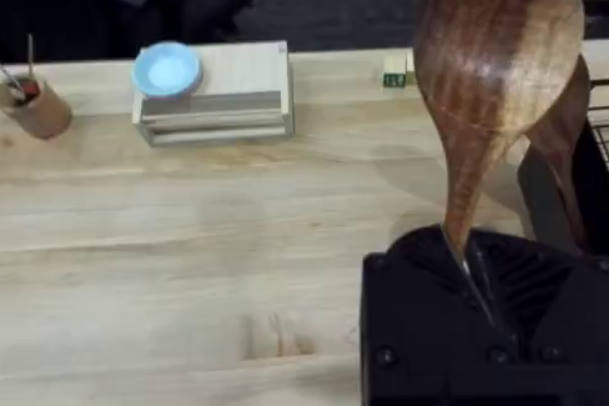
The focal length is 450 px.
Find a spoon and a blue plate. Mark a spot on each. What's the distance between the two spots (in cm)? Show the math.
Spoon: at (553, 135), depth ~ 40.0 cm
Blue plate: at (169, 61), depth ~ 55.2 cm
Difference across the image ~ 41.4 cm
Depth difference = 55.2 - 40.0 = 15.2 cm
Straight-line distance = sqrt(difference across the image**2 + depth difference**2) = sqrt(41.4**2 + 15.2**2) = 44.1 cm
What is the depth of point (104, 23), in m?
0.986
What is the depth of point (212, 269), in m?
0.517
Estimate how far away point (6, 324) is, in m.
0.487
